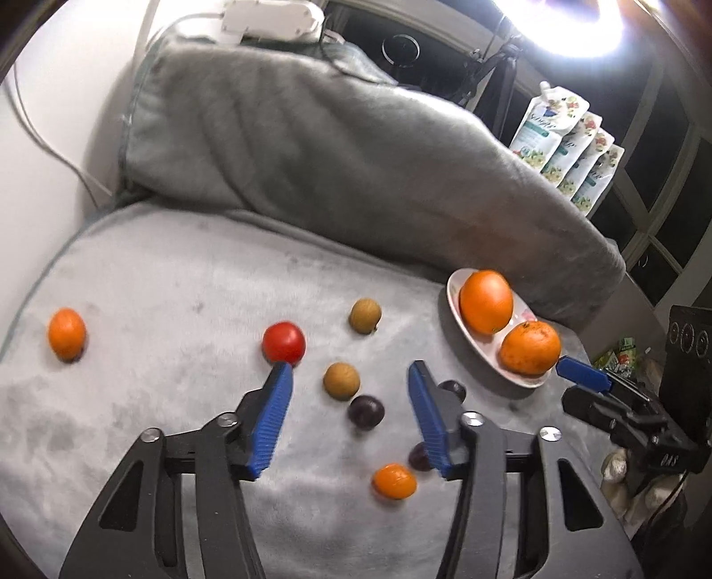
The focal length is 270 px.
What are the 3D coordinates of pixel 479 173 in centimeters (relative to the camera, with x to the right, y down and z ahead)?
(13.7, -13.1, 24.8)

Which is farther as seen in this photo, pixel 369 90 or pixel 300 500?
pixel 369 90

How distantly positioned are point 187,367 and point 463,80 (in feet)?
1.531

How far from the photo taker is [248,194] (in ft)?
0.914

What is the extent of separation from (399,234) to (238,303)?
19.1 centimetres

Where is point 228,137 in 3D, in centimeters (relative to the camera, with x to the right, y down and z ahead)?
(-12.7, -16.5, 23.0)

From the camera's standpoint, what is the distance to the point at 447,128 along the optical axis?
0.224 meters

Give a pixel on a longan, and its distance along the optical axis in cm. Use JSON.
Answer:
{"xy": [341, 380], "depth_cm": 18.7}

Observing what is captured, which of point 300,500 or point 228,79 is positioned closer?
point 300,500

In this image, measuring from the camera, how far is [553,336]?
238 mm

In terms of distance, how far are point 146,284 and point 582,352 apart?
26.93 inches

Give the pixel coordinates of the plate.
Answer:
(487, 347)

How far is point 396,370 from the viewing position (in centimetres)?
23.0

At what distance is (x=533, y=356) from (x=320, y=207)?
0.284m

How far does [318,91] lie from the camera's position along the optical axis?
19.9 cm

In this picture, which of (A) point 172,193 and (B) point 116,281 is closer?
(B) point 116,281

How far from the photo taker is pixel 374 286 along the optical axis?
29.7cm

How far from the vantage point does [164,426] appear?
0.418ft

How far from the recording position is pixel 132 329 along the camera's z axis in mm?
159
